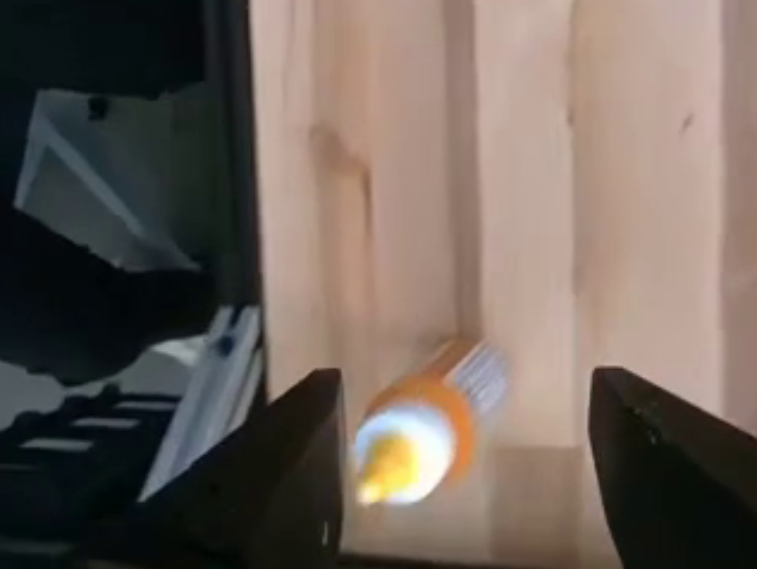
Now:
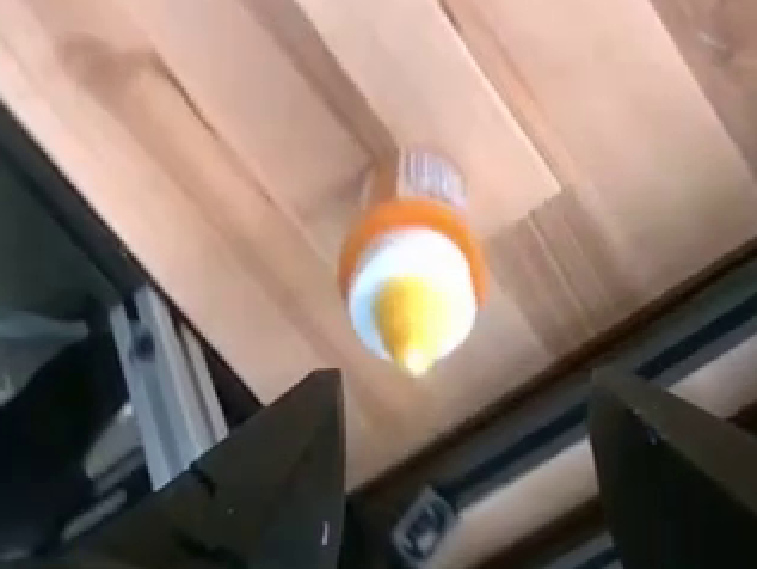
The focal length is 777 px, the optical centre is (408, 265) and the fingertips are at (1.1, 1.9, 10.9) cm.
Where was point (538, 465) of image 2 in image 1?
out of view
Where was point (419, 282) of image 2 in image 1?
[413, 448]
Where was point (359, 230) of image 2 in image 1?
[404, 382]
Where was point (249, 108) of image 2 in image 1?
[402, 243]
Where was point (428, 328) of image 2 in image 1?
[394, 480]
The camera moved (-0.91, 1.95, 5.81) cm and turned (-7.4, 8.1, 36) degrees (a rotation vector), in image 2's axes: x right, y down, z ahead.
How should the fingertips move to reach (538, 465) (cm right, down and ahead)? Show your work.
In image 1: out of view, so can't triangulate
Depth by eye ≈ 26.2 cm
Right of the camera = (x - centre x) · depth / focal length = (538 - 408) · 26.2 / 777 = 4.4 cm
Down from the camera = (y - centre y) · depth / focal length = (465 - 265) · 26.2 / 777 = 6.7 cm
From the fingertips = (right, down, depth) - fingertips = (4.4, 6.7, 26.2) - (1.1, 1.9, 10.9) = (3.3, 4.8, 15.3) cm
Between the fingers? no
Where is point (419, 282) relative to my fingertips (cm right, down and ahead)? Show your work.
In image 1: (413, 448)
Lens distortion: small
Without the rotation = (413, 448) rotated by (7.4, -8.1, -36) degrees = (385, 347)
Shift in y = 347 - 282 = 65 px
Pixels from centre = 347 - 265 = 82 px
Depth = (focal length · move down - pixels from centre · move ahead) / shift = (777 · 1.95 - 82 · 5.81) / 65 = (1515.15 - 476.42) / 65 = 1038.73 / 65 = 16.0 cm
Right of the camera = (x - centre x) · depth / focal length = (419 - 408) · 16.0 / 777 = 0.2 cm
Down from the camera = (y - centre y) · depth / focal length = (282 - 265) · 16.0 / 777 = 0.4 cm
From the fingertips = (right, down, depth) - fingertips = (0.2, 0.4, 16.0) - (1.1, 1.9, 10.9) = (-0.9, -1.5, 5.1) cm
Between the fingers? no
